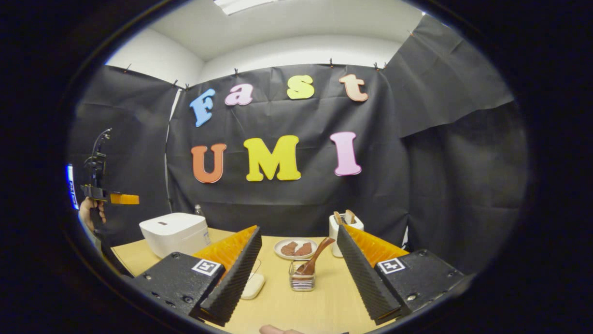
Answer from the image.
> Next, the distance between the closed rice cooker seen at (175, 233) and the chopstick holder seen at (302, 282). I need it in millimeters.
The 3D distance between the closed rice cooker seen at (175, 233) and the chopstick holder seen at (302, 282) comes to 459 millimeters.
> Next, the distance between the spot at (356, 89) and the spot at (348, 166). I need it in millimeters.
The 3D distance between the spot at (356, 89) and the spot at (348, 166) comes to 674 millimeters.
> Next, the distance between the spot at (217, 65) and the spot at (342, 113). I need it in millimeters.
The 3D distance between the spot at (217, 65) and the spot at (342, 113) comes to 1784 millimeters.
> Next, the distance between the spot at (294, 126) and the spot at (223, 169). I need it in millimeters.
The 3D distance between the spot at (294, 126) and the spot at (223, 169) comes to 580 millimeters.
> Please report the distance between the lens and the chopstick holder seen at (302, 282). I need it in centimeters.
The distance between the lens and the chopstick holder seen at (302, 282) is 33.3 centimeters.
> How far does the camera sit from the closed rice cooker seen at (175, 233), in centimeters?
The estimated depth of the closed rice cooker seen at (175, 233) from the camera is 37.2 centimeters.
